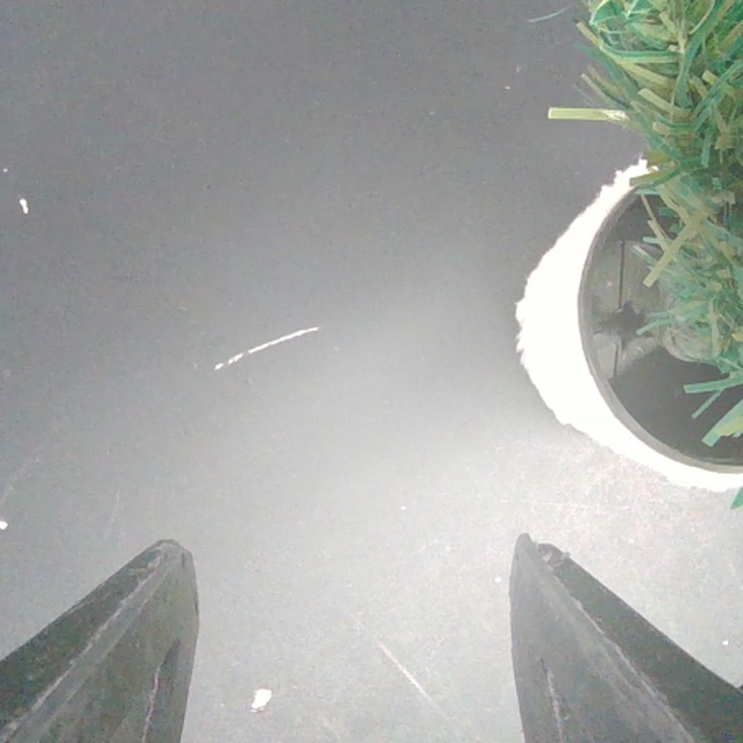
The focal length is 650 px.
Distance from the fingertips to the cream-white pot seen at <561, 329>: 130 mm.
